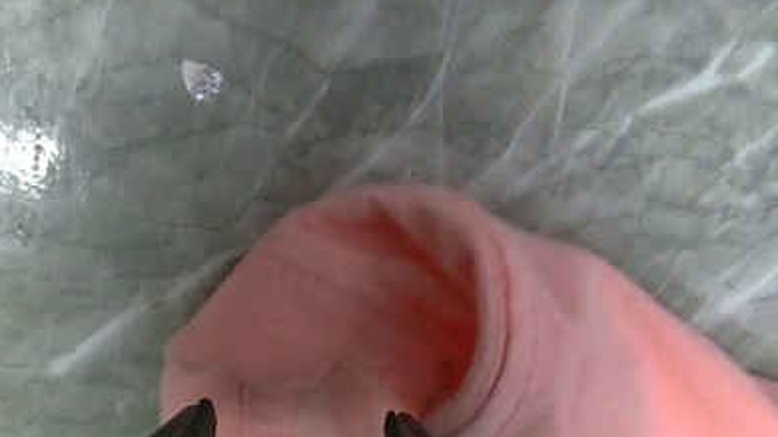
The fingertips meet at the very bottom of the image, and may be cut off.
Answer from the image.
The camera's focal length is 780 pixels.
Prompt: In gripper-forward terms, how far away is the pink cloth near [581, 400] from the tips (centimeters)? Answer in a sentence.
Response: Depth-wise, along the approach, the pink cloth lies in front of the fingers by 1.9cm.

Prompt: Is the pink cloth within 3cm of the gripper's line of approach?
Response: no

